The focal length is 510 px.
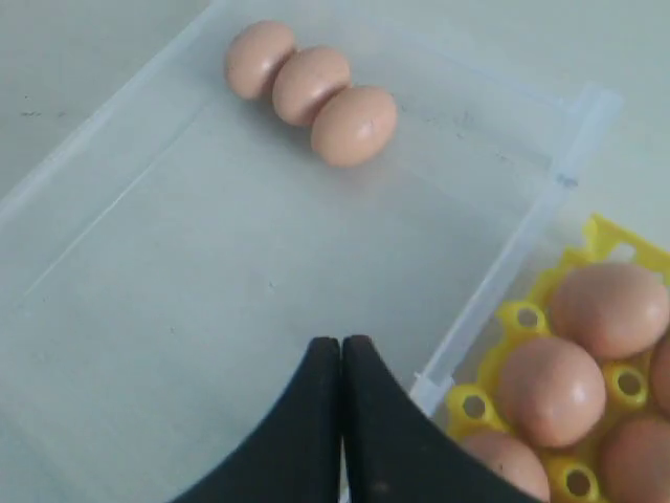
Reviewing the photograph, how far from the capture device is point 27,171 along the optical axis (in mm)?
368

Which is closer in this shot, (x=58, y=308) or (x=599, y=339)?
(x=599, y=339)

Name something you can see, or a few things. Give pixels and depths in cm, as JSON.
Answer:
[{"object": "yellow tray", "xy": [476, 402], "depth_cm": 23.8}]

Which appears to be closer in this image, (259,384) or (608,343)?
(608,343)

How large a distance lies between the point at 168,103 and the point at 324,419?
1.138 feet

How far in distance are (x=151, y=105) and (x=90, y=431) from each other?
225 mm

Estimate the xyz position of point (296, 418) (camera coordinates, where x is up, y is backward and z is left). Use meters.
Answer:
(-0.030, -0.082, 0.006)

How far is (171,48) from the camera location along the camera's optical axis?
0.406 m

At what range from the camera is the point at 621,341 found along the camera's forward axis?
0.727ft

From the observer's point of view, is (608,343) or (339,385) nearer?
(339,385)

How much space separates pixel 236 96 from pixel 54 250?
0.529 feet

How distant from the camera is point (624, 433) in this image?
217mm

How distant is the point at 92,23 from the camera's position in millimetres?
426

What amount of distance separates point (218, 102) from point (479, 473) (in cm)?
35.1

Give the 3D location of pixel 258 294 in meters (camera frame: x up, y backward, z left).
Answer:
(-0.039, -0.313, 0.046)

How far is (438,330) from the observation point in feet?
0.966

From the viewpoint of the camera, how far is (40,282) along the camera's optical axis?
1.085 ft

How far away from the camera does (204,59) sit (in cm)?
39.8
